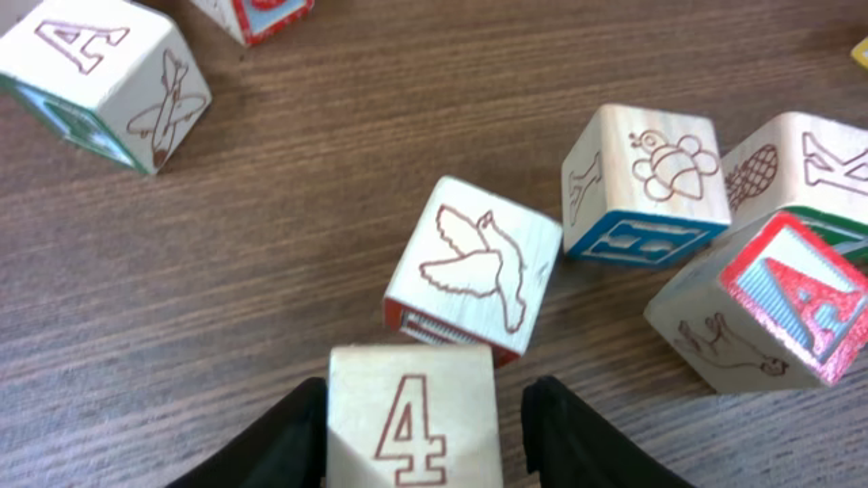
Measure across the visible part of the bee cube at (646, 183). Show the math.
Physical span ≈ 4.2 cm
Opposite edges: (646, 109), (646, 265)
Apparent span = 265 - 109 = 156 px
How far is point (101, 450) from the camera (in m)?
0.097
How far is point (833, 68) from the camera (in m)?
0.171
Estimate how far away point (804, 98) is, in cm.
16.3
